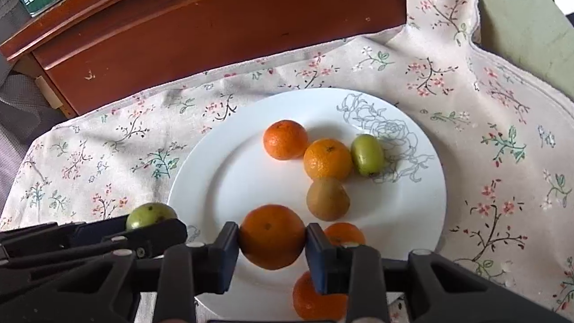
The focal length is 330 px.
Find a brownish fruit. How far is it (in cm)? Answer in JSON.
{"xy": [327, 199], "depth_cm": 20.5}
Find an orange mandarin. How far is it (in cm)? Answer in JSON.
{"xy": [273, 236], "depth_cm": 13.0}
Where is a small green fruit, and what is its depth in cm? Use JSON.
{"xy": [367, 154], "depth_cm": 22.1}
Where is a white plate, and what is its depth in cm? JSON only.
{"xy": [417, 209], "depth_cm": 19.7}
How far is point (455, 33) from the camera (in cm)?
25.3
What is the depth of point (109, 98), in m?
0.372
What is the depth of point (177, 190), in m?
0.261
